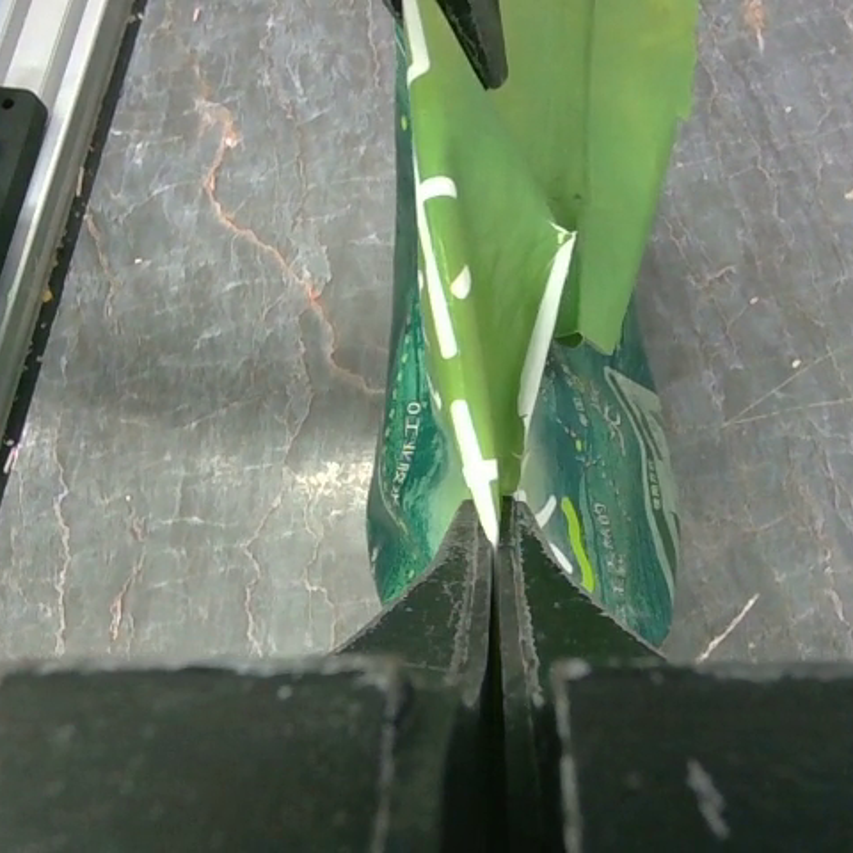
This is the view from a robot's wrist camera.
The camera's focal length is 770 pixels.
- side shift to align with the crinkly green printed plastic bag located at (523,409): right: 0.5 cm
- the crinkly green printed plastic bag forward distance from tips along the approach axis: 1.6 cm
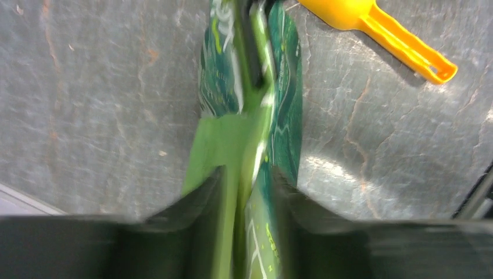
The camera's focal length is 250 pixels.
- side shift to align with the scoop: right: 10.8 cm
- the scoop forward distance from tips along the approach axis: 19.0 cm
